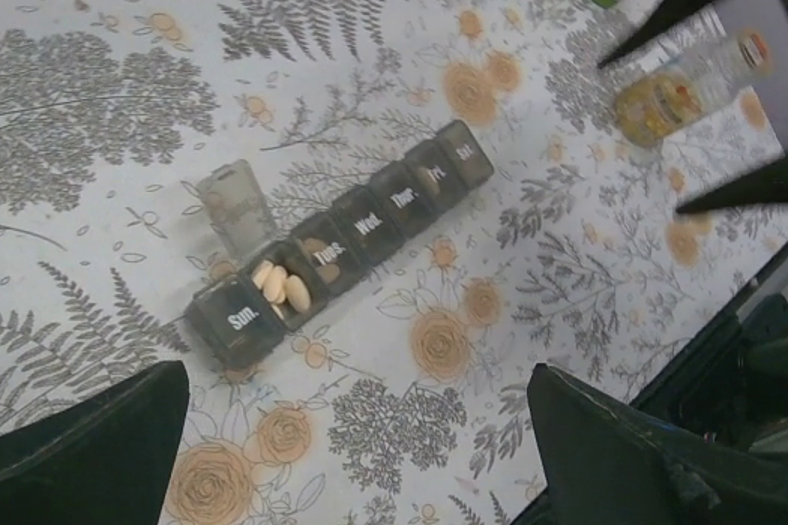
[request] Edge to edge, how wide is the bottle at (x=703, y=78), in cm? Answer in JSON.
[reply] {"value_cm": 4.6}
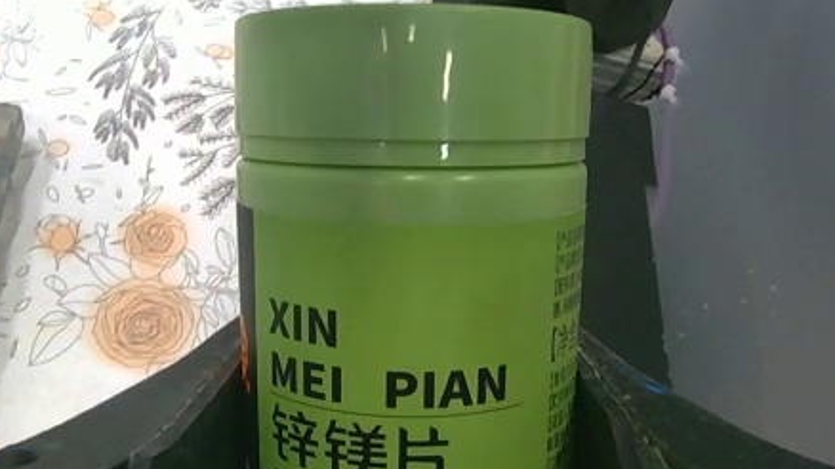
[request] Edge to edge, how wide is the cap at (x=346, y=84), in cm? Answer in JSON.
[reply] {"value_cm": 1.8}
